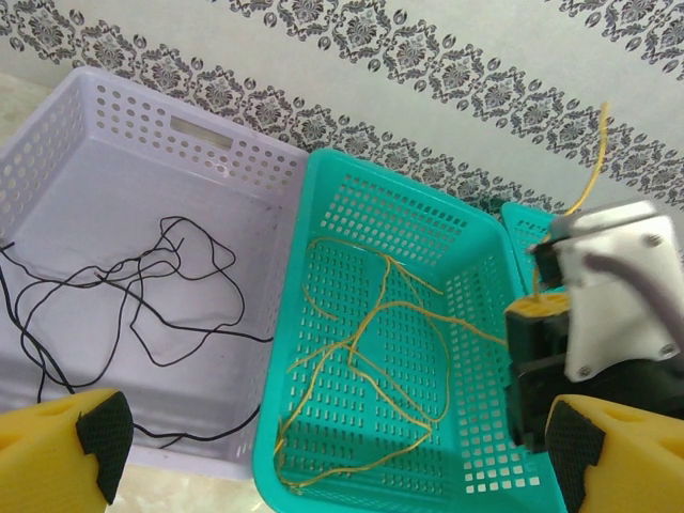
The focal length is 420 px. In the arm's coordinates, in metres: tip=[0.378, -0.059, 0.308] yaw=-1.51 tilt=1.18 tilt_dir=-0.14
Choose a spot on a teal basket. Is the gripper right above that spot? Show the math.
Teal basket: pixel (468, 469)
Spot straight below the gripper: below the image
Offset right in the image ≈ 0.271 m
Offset up in the image ≈ 0.067 m
Image right, in the arm's axes = (cos(yaw), sin(yaw)) = (cos(-1.51), sin(-1.51)) = (0.061, -0.998)
Image up, in the arm's axes = (-sin(yaw), cos(yaw)) = (0.998, 0.061)
Move = offset right × image right + offset up × image up = 0.271 × (0.061, -0.998) + 0.067 × (0.998, 0.061) = (0.083, -0.266) m
New position = tip + move = (0.378, -0.059) + (0.083, -0.266) = (0.461, -0.325) m
Distance to move = √(0.083² + (-0.266)²) = 0.279 m
Lined up (within 0.02 m)? 0.279 ≥ 0.02, so no
